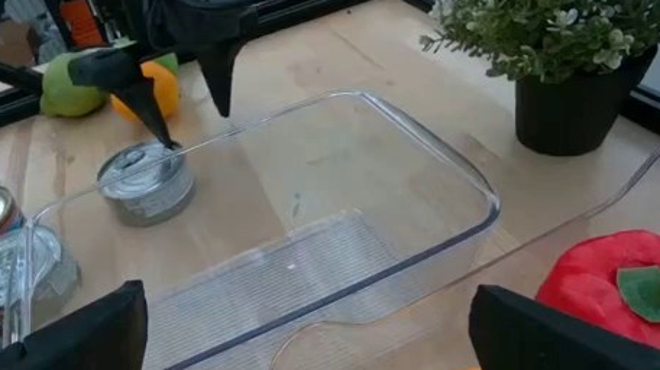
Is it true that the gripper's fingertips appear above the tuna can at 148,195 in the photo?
no
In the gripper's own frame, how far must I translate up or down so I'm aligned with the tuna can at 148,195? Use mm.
66mm down
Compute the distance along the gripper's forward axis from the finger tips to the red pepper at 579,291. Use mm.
approximately 83mm
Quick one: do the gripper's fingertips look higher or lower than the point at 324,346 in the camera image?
higher
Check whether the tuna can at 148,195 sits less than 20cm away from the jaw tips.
no
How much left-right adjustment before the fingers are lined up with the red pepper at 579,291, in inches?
5.0in to the right
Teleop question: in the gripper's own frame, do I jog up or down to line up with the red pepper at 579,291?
down
